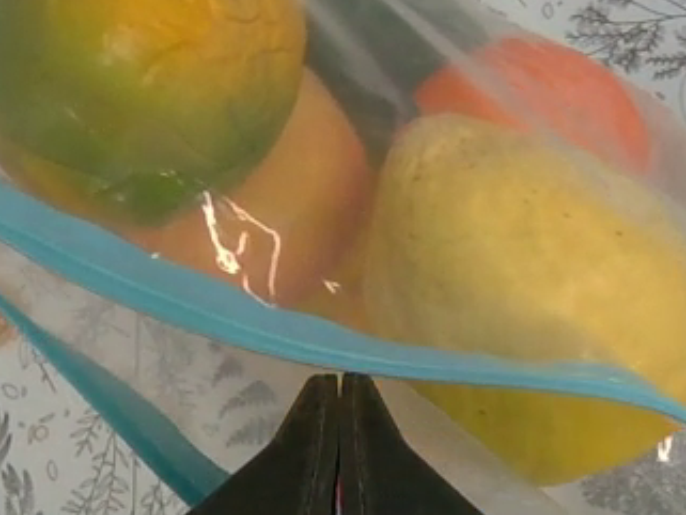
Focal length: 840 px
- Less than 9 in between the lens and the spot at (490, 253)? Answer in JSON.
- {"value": true}
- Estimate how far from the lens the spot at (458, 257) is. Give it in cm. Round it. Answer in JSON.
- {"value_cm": 17}
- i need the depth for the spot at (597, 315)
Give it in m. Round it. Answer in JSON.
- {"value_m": 0.16}
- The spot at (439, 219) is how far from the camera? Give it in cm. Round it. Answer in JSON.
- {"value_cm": 17}
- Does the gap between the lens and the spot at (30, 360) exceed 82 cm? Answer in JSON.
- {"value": false}
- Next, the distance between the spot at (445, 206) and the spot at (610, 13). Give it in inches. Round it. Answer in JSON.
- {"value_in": 8}
